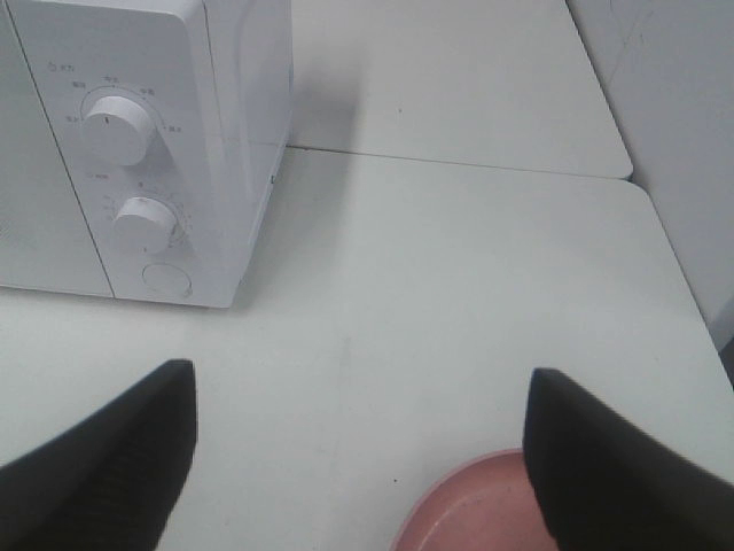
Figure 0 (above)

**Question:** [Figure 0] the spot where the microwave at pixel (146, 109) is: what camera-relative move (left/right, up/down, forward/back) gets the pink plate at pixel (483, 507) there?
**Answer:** Left by 19.7 centimeters, up by 24.2 centimeters and back by 4.4 centimeters.

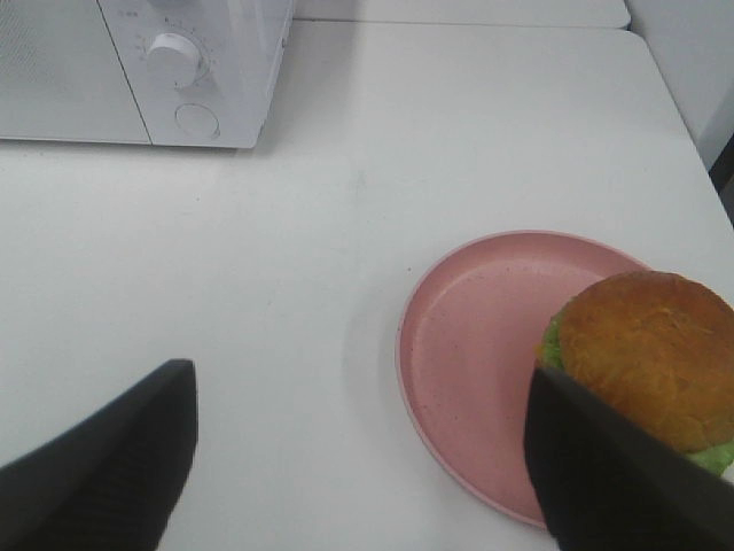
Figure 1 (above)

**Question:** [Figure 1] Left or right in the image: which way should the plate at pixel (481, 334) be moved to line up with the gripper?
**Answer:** Left.

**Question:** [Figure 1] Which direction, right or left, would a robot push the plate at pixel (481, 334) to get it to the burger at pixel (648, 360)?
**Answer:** Right.

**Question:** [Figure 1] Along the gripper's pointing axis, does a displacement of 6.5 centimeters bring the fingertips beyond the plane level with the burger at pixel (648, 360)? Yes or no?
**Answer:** No.

